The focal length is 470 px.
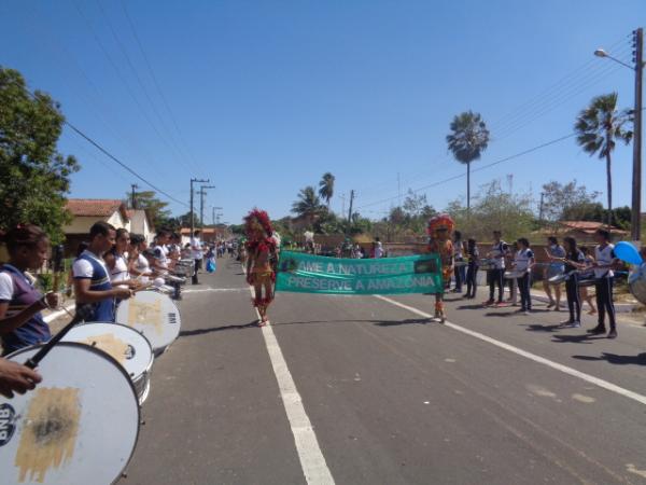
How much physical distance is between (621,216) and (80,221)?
170 ft

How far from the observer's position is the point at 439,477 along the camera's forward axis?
133 inches

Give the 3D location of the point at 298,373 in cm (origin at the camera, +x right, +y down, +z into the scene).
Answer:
(-31, 167, 594)

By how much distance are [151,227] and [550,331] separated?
55.4 meters

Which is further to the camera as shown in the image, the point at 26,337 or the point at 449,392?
the point at 449,392

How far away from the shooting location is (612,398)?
16.8 ft

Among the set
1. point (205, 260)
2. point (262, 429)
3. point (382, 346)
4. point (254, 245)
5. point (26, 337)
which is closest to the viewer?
point (26, 337)

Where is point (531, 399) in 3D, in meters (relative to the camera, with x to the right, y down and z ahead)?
(2.26, 1.70, 5.04)

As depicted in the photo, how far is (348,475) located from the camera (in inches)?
135

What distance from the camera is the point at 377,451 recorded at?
12.5 feet

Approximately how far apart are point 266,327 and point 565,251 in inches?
271

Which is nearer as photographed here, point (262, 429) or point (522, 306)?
point (262, 429)

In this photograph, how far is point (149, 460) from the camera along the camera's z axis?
364 centimetres

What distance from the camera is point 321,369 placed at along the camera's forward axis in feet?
20.2

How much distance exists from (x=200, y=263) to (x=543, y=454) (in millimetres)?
22414

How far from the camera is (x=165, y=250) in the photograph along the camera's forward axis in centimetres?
1236

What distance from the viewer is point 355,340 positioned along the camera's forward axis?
7.87 meters

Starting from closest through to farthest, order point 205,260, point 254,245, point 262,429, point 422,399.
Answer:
point 262,429, point 422,399, point 254,245, point 205,260

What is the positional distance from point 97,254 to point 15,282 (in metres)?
1.23

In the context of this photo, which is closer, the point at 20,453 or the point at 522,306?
the point at 20,453

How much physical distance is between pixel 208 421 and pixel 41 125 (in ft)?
54.0

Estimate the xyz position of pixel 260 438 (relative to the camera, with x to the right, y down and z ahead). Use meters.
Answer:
(-0.55, 1.71, 4.06)

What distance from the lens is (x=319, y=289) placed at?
412 inches
